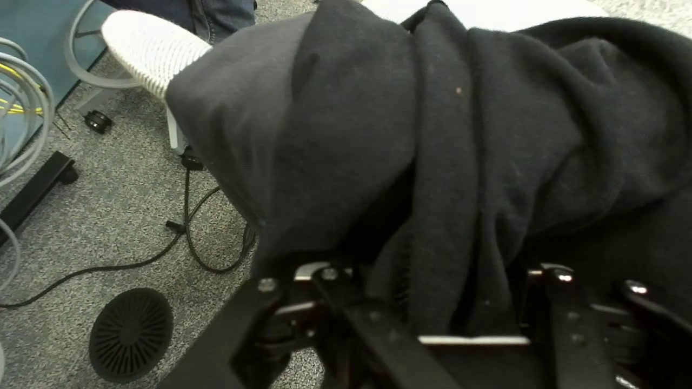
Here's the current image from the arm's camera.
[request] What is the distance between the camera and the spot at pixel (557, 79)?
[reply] 11.9 centimeters.
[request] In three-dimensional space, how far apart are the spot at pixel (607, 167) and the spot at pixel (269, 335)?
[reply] 10.2 centimeters.
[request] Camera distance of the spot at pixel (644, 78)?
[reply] 12.6 centimeters.
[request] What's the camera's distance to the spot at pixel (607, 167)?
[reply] 10.7 centimeters.
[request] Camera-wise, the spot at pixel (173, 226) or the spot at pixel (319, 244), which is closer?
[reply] The spot at pixel (319, 244).
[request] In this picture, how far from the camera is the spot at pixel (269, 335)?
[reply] 10.8 centimeters.
